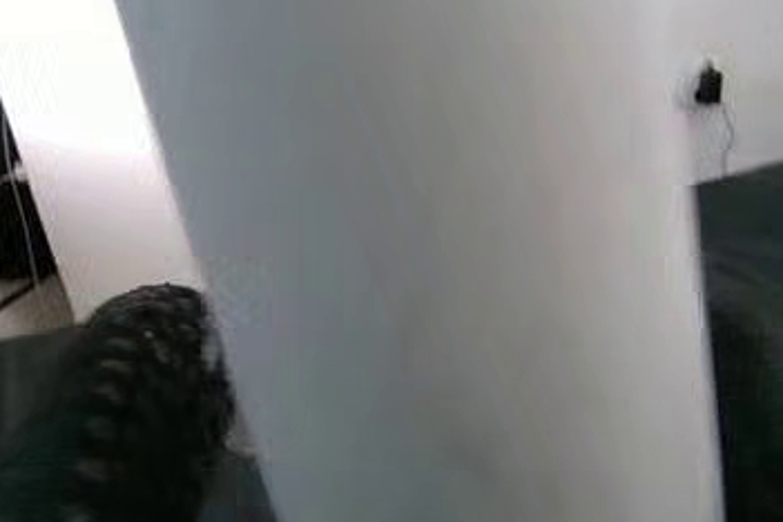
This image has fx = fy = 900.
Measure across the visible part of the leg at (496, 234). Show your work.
Actual span ≈ 3.4 cm
Opposite edges: (202, 275), (693, 207)
Apparent span = √((693 − 202)² + (275 − 207)²) = 496 px
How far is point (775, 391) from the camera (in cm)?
6.5
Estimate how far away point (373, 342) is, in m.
0.058
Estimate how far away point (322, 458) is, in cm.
6.3
